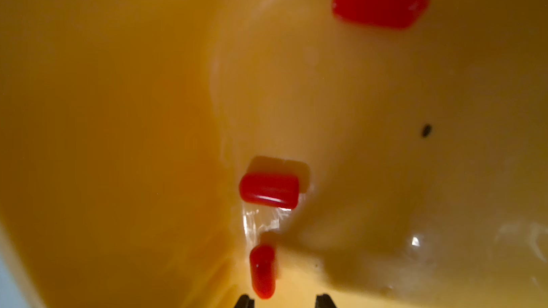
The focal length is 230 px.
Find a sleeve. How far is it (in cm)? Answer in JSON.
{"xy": [263, 270], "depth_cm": 10.3}
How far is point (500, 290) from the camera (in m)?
0.085
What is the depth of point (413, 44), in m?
0.066
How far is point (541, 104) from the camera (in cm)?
6.2
